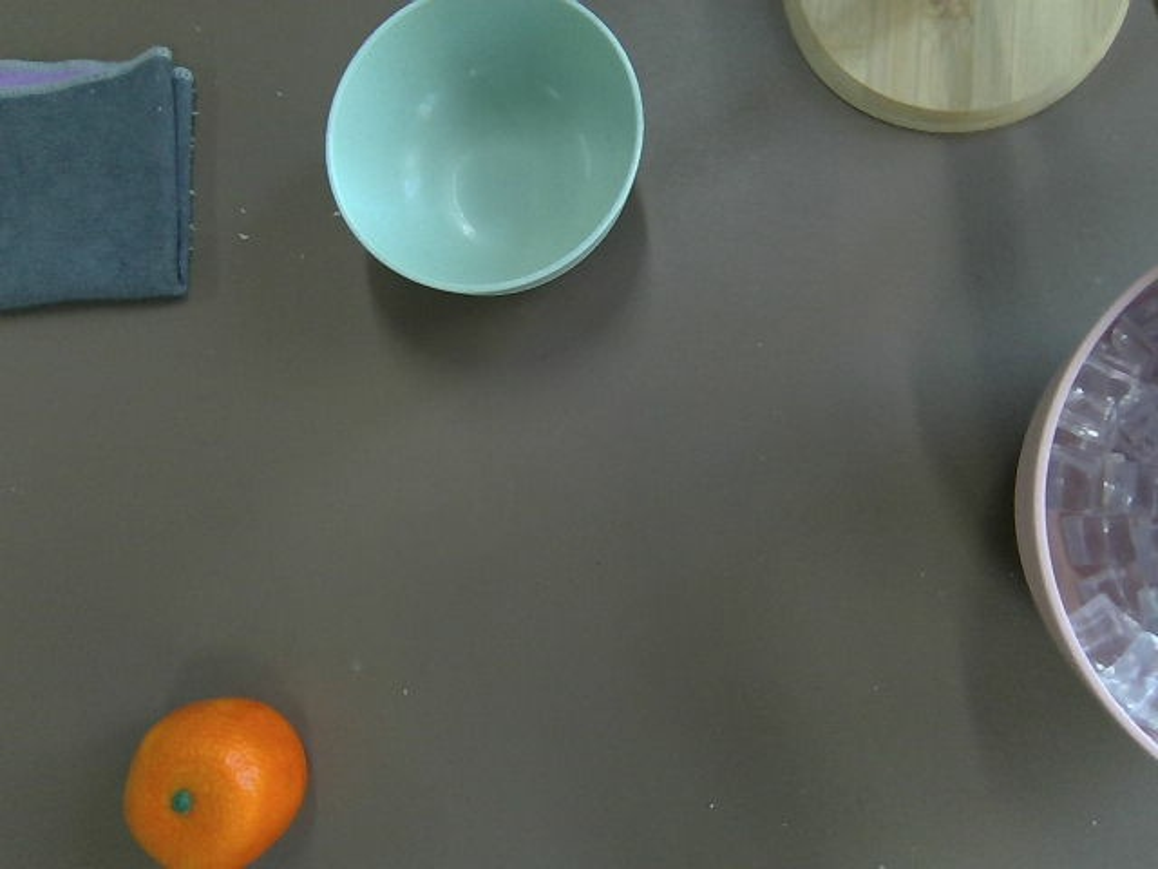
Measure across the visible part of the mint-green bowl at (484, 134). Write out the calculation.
Actual size ≈ 13.2 cm
Edge pixels: (328, 147), (641, 147)
Apparent size = 641 − 328 = 313 px
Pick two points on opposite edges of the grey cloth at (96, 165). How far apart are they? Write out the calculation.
Actual size ≈ 12.4 cm
Edge pixels: (96, 62), (96, 299)
Apparent size = 299 − 62 = 237 px
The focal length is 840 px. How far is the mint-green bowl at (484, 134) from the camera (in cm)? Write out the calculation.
Depth = focal length × actual size ÷ apparent size = 840 × 13.2 ÷ 313 = 35.4 cm
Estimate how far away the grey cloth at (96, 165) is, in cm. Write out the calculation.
Depth = focal length × actual size ÷ apparent size = 840 × 12.4 ÷ 237 = 43.9 cm
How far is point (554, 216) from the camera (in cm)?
38.3
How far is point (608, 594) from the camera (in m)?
0.377
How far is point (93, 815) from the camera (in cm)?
40.2
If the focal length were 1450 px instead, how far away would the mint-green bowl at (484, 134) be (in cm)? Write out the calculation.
Depth = focal length × actual size ÷ apparent size = 1450 × 13.2 ÷ 313 = 61.2 cm
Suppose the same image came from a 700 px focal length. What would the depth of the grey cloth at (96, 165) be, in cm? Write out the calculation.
Depth = focal length × actual size ÷ apparent size = 700 × 12.4 ÷ 237 = 36.6 cm
